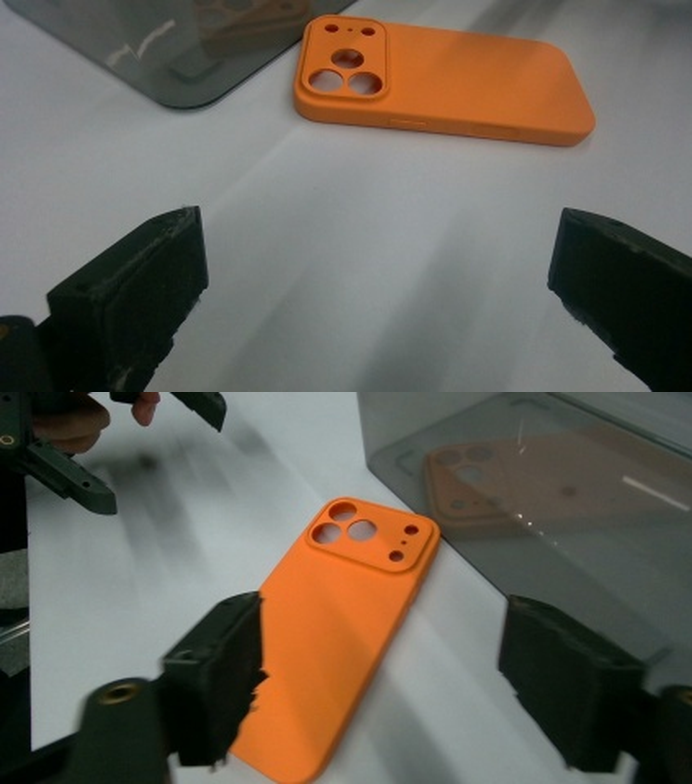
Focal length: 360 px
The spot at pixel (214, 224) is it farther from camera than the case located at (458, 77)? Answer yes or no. No
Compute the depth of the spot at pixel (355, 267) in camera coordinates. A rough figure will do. Roughly 141 mm
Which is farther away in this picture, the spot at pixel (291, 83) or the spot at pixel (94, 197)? The spot at pixel (291, 83)
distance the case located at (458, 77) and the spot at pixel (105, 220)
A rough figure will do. Roughly 180 mm
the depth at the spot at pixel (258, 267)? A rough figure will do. Roughly 138 mm
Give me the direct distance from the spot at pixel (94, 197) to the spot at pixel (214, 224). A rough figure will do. Roughly 53 mm
